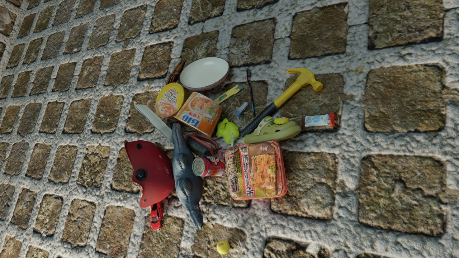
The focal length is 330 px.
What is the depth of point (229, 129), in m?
1.11
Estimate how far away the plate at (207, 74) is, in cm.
121.7
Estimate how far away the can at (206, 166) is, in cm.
107.5
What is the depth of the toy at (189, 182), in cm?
109.3
